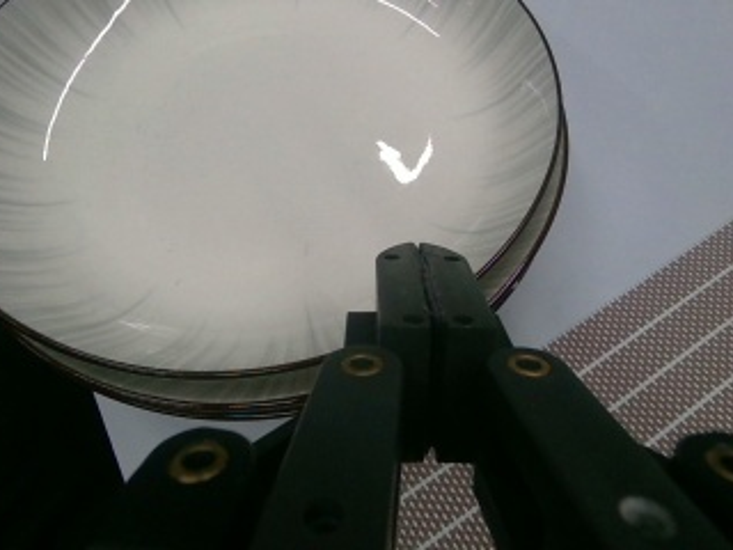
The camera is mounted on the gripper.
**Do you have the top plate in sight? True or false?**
true

